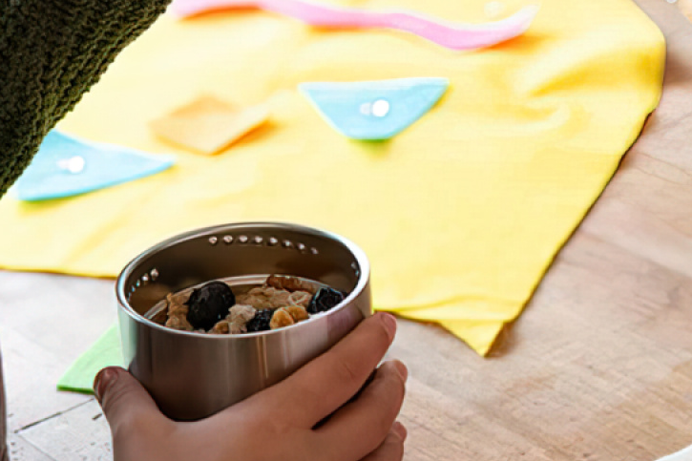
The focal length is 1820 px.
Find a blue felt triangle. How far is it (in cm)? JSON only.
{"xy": [81, 167], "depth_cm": 84.4}
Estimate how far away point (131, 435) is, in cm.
62.5
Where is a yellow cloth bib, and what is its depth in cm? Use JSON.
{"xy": [409, 186], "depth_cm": 79.9}
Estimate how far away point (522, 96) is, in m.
0.841
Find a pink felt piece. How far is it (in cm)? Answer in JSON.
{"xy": [351, 18], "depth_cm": 93.5}
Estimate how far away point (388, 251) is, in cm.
76.3
